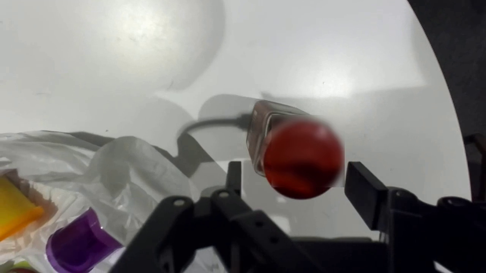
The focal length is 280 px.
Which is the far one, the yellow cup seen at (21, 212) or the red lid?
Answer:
yellow cup
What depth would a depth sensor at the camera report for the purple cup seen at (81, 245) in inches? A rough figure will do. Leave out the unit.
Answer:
9
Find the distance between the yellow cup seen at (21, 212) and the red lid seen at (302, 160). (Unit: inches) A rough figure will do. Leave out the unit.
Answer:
9
